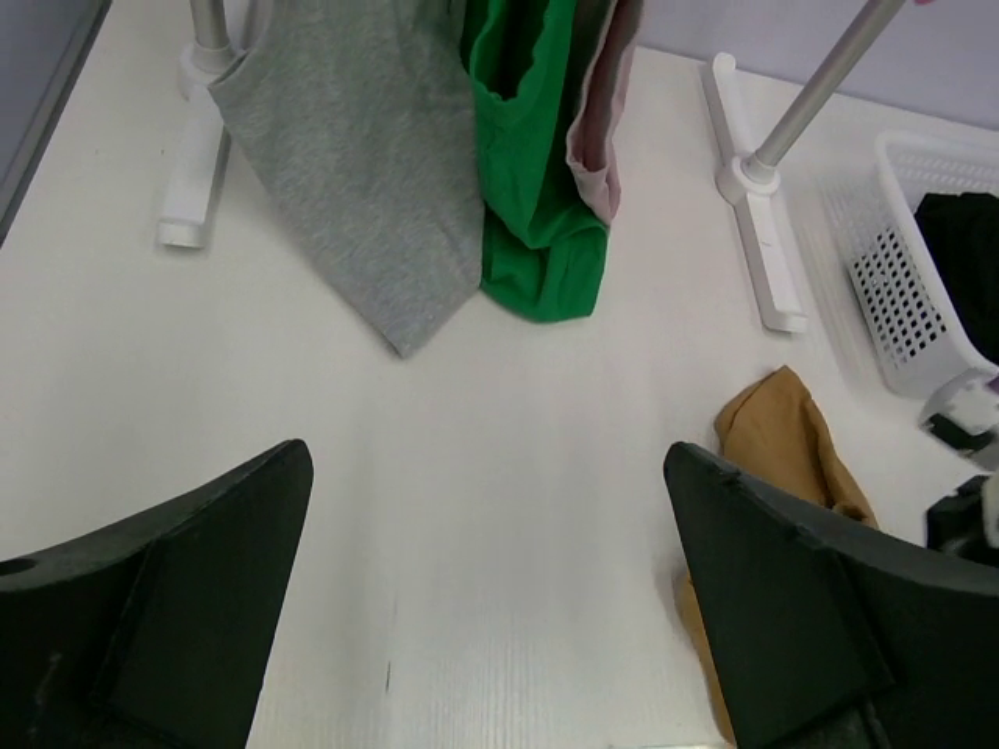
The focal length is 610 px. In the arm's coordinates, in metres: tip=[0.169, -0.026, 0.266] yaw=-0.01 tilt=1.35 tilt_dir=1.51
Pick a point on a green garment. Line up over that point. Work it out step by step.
Green garment: at (542, 237)
Going straight down, the gripper lands at: (398, 600)
Offset right in the picture ~ 0.080 m
Offset up in the picture ~ 0.258 m
Picture right, in the arm's axes = (cos(yaw), sin(yaw)) = (cos(-0.01), sin(-0.01)) = (1.000, -0.010)
Picture up, in the arm's axes = (-sin(yaw), cos(yaw)) = (0.010, 1.000)
Move = offset right * picture right + offset up * picture up = 0.080 * (1.000, -0.010) + 0.258 * (0.010, 1.000) = (0.083, 0.257) m
New position = tip + move = (0.169, -0.026) + (0.083, 0.257) = (0.252, 0.231) m
Length of the move = sqrt(0.083**2 + 0.257**2) = 0.270 m
Already lined up (within 0.02 m)? 0.270 >= 0.02, so no
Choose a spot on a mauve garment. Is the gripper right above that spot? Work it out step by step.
Mauve garment: at (590, 163)
Going straight down, the gripper lands at: (398, 600)
Offset right in the picture ~ 0.089 m
Offset up in the picture ~ 0.258 m
Picture right, in the arm's axes = (cos(yaw), sin(yaw)) = (cos(-0.01), sin(-0.01)) = (1.000, -0.010)
Picture up, in the arm's axes = (-sin(yaw), cos(yaw)) = (0.010, 1.000)
Move = offset right * picture right + offset up * picture up = 0.089 * (1.000, -0.010) + 0.258 * (0.010, 1.000) = (0.092, 0.257) m
New position = tip + move = (0.169, -0.026) + (0.092, 0.257) = (0.261, 0.231) m
Length of the move = sqrt(0.092**2 + 0.257**2) = 0.273 m
Lined up (within 0.02 m)? 0.273 >= 0.02, so no
